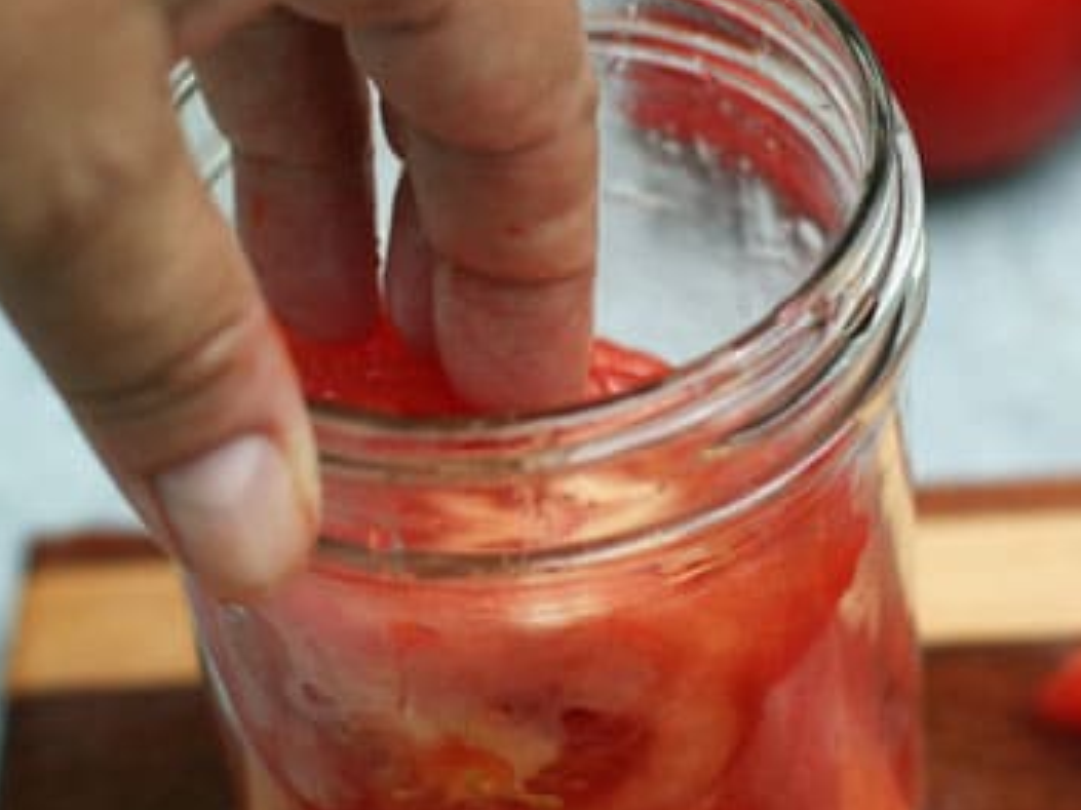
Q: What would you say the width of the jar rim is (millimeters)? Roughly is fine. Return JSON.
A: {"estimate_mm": 67}
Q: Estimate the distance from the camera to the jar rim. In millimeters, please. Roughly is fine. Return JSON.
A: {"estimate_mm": 364}
